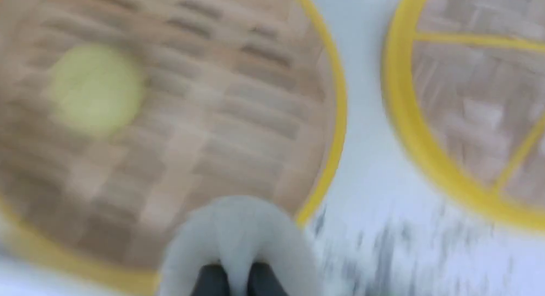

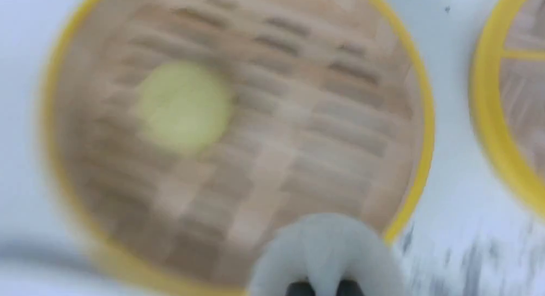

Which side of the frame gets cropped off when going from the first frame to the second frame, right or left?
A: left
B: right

B

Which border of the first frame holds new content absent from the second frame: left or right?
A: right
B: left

A

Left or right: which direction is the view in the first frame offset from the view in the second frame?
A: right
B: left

A

